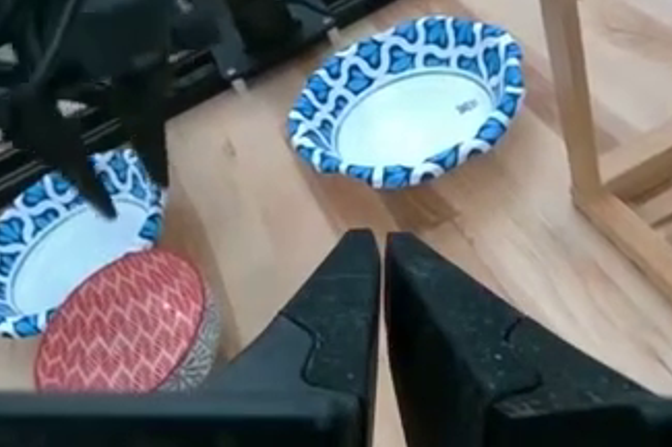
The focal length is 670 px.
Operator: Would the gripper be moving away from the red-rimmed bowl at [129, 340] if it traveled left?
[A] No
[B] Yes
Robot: A
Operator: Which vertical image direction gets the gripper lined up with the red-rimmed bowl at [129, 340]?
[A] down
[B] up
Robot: A
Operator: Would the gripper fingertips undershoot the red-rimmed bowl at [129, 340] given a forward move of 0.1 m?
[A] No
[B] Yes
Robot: B
